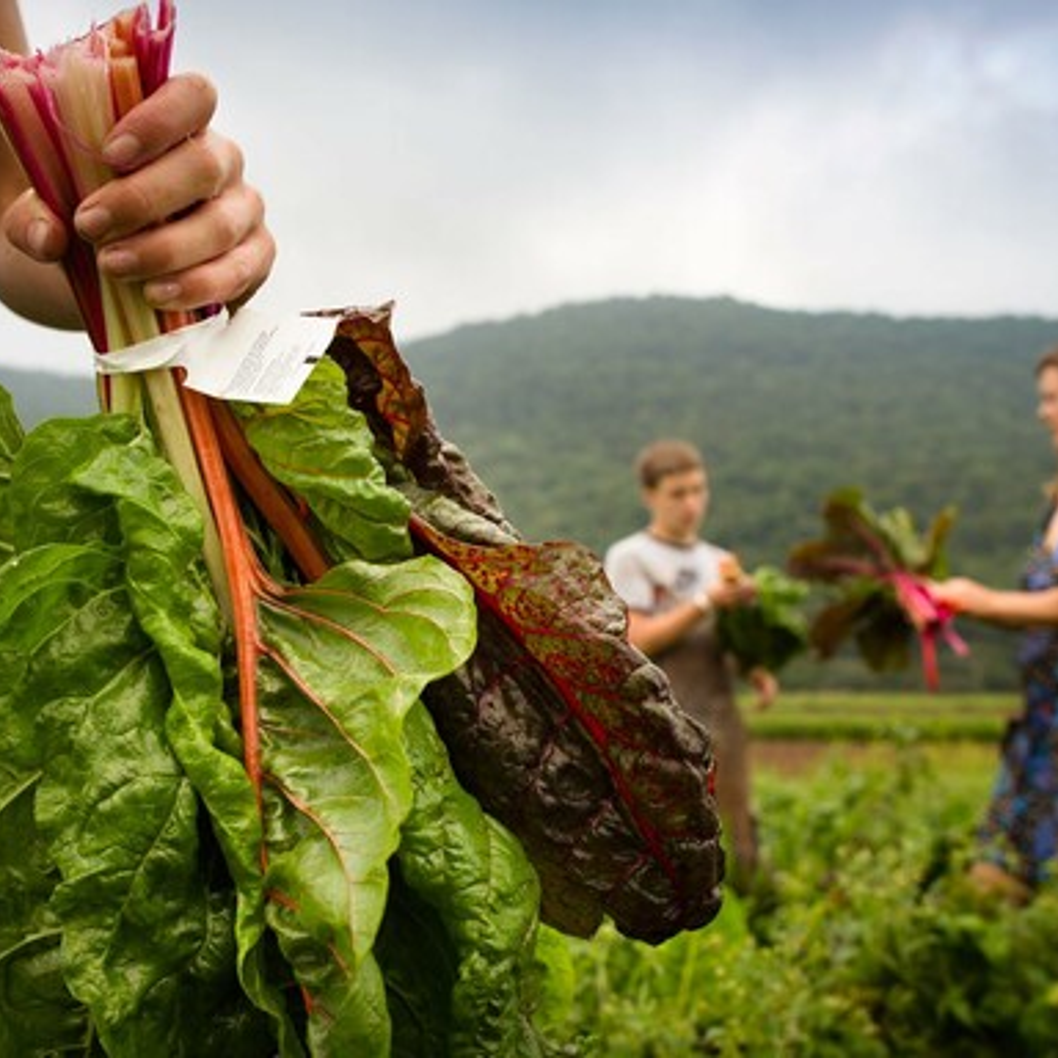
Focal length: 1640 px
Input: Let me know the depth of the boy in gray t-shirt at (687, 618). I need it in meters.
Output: Close to 4.42 meters.
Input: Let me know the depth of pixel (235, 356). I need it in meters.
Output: Close to 1.68 meters.
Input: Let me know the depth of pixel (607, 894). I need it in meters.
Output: Close to 1.71 meters.
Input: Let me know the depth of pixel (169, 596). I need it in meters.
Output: Close to 1.62 meters.
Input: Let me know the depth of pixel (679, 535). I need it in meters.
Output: Close to 4.71 meters.
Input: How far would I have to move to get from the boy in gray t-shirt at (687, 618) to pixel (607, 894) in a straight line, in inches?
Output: Close to 108 inches.
